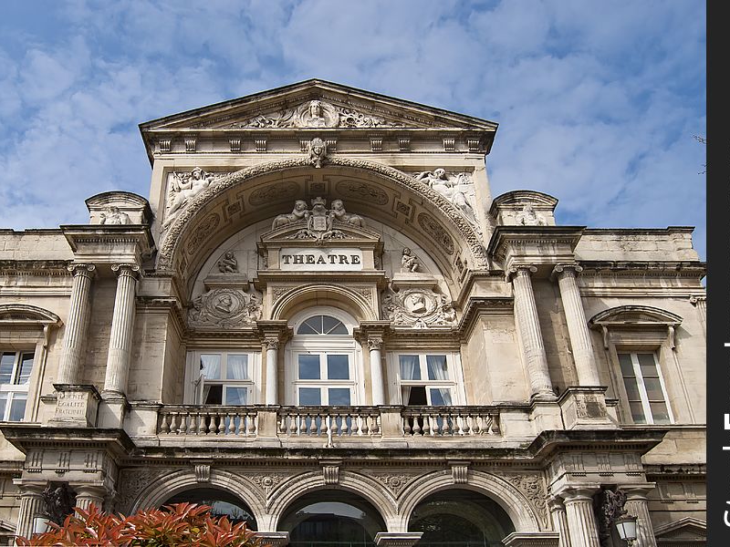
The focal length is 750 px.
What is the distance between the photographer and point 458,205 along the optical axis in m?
20.9

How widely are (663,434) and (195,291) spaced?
41.8 ft

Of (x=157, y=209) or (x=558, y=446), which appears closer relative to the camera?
(x=558, y=446)

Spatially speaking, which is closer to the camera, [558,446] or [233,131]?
[558,446]

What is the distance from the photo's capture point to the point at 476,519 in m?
17.4

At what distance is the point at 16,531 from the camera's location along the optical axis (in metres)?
14.7

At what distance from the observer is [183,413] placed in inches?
663

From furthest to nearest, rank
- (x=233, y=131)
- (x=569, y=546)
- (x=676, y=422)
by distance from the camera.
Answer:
(x=233, y=131) > (x=676, y=422) > (x=569, y=546)

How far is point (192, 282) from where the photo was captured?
2137 centimetres

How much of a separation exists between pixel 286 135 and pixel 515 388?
32.5 ft

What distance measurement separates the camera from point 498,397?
1756 cm

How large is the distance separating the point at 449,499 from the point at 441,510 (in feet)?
1.14

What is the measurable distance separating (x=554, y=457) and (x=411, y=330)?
19.7 ft

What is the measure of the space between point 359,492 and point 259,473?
221cm

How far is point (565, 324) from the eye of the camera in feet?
60.7

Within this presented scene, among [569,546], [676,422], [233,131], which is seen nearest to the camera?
[569,546]

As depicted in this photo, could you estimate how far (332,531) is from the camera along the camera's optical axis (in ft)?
55.9

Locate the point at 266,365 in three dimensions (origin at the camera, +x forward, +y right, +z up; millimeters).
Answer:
(19761, -2606, -2435)

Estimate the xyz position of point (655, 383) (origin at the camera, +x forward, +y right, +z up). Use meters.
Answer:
(19.19, 7.44, -2.81)

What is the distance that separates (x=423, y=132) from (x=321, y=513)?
11285mm

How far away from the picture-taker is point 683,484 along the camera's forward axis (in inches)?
675

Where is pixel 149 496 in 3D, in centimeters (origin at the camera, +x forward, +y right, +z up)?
(1568, -456, -471)
